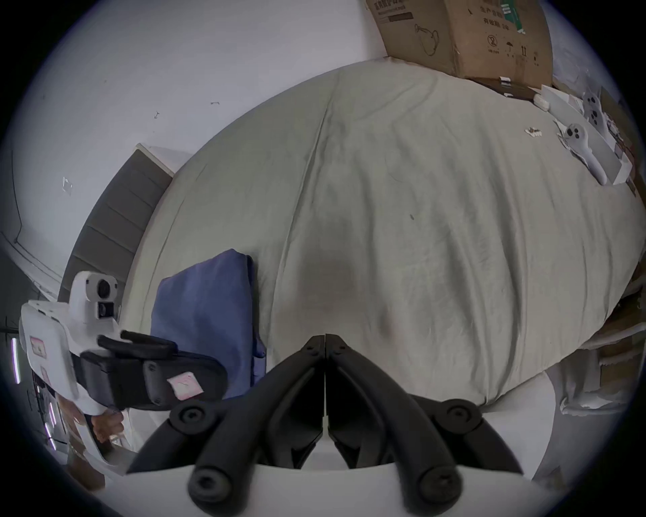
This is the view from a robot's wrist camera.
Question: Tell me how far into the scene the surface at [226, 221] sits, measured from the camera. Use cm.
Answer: Roughly 30.1 centimeters

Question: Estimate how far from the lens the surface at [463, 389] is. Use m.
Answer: Roughly 0.093 meters

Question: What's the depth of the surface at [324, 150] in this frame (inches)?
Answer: Roughly 10.7 inches

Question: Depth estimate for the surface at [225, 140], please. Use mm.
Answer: Roughly 625 millimeters

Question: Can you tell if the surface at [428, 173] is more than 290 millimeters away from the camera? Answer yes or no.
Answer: No

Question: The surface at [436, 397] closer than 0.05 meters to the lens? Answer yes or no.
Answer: No

